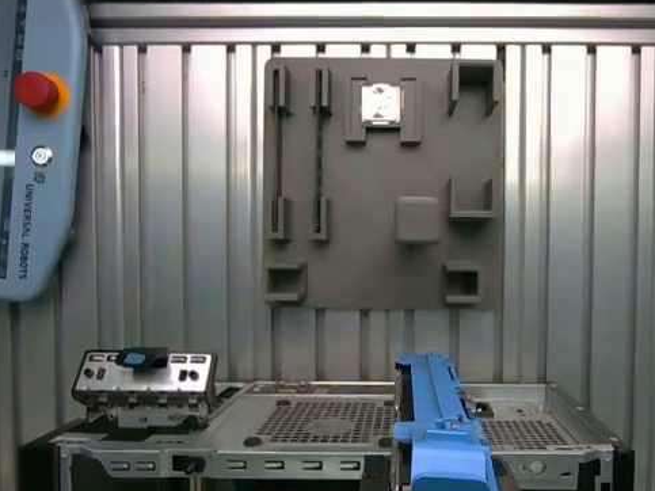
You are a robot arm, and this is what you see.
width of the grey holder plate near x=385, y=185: 20 centimeters
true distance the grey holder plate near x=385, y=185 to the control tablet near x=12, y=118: 31 centimeters
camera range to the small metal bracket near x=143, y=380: 35 centimeters
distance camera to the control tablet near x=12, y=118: 44 centimeters
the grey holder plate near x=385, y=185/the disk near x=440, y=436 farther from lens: The grey holder plate
